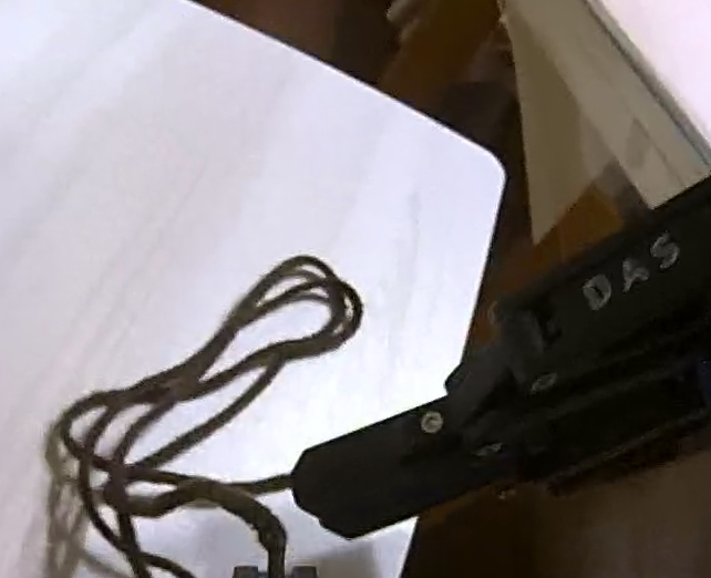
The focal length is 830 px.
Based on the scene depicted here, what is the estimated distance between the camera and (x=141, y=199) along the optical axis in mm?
351

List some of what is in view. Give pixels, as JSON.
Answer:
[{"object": "dark brown lace", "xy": [223, 374]}]

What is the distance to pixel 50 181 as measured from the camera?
0.337 metres

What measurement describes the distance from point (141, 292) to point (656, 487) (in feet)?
4.010

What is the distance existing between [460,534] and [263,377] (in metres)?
0.871

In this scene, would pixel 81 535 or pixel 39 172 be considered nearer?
pixel 81 535

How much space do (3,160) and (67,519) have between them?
0.538ft

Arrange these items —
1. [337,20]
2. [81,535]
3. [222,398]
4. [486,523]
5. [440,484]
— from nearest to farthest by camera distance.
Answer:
[440,484], [81,535], [222,398], [486,523], [337,20]

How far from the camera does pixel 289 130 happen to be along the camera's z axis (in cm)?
41.5

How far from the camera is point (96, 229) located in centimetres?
33.2

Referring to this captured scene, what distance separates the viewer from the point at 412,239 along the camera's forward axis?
40.4 centimetres

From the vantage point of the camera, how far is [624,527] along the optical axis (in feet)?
4.108

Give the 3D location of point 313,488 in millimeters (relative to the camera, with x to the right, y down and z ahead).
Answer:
(-10, 52, 213)

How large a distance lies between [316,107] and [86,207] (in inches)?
5.77

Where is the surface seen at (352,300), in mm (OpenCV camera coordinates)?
(-1, 5, 366)

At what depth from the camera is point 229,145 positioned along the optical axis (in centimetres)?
39.2

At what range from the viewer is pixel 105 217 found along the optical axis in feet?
1.108

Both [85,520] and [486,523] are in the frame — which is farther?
[486,523]
